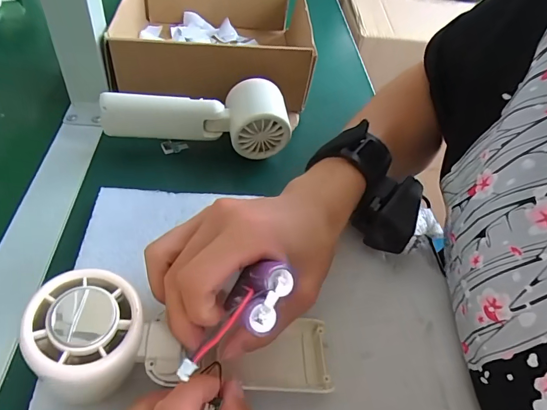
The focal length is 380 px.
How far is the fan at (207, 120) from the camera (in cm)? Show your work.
Edge pixels: (105, 133), (289, 115)
Physical size ≈ 16.9 cm
Size in the image = √((289 - 105)² + (133 - 115)²) = 185 px
Distance from the camera = focal length × physical size / size in the image = 380 × 16.9 / 185 = 34.7 cm
